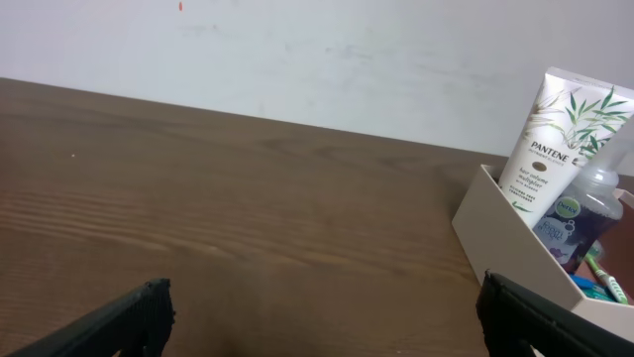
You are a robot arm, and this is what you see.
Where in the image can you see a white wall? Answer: (297, 50)
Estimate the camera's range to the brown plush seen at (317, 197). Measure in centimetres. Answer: Not visible
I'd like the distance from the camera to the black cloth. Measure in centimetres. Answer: Black cloth not found
